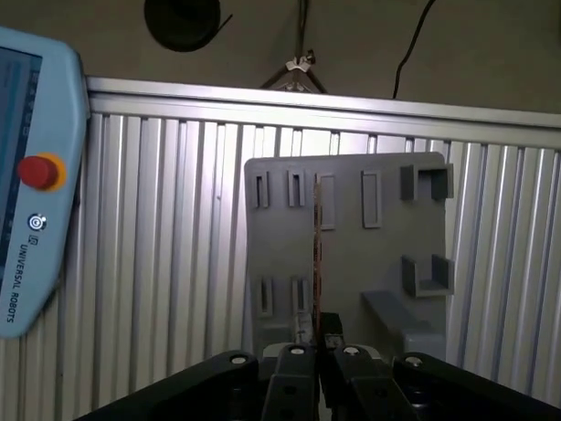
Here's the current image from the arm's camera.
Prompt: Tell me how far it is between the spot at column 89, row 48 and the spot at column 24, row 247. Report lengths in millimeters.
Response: 1062 millimeters.

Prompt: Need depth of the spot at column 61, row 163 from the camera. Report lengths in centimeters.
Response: 34.0 centimeters.

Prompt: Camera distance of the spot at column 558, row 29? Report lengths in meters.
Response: 1.156 meters.

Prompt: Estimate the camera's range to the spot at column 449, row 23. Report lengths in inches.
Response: 45.2 inches.

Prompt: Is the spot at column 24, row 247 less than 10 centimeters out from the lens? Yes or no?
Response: No.

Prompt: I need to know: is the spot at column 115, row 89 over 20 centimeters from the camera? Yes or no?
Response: Yes.

